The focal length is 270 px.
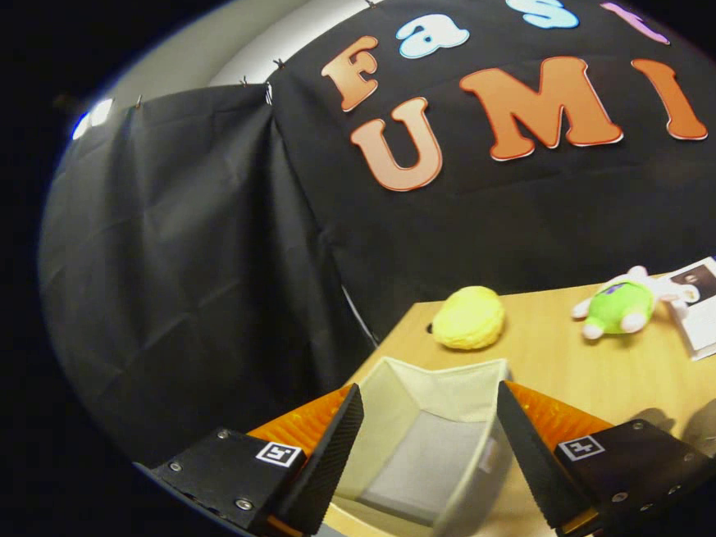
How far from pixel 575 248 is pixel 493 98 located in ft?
1.695

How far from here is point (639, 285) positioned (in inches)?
9.56

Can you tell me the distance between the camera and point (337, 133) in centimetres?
86.7

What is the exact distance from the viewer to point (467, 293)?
536 mm

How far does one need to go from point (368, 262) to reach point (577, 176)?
0.787m

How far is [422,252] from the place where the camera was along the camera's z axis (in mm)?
859

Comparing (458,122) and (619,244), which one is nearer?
(619,244)

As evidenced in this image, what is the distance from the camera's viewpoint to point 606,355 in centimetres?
28.0

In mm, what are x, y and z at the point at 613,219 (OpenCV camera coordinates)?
(613, -153, 427)

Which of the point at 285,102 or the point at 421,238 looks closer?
the point at 421,238

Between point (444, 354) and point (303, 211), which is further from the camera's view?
point (303, 211)

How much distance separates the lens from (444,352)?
555 mm

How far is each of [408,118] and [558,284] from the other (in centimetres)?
72.2

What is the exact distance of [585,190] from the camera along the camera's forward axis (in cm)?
45.6

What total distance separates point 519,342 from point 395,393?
292 mm

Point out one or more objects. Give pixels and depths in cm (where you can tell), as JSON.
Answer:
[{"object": "white booklet", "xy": [715, 314]}, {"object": "yellow plush toy", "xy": [469, 317], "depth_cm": 47.8}, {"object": "counter", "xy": [617, 379], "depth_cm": 22.5}, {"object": "storage box", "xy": [428, 453], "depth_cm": 29.9}]

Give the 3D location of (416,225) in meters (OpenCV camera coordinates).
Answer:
(0.181, -0.160, 0.831)

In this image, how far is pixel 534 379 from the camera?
343 mm
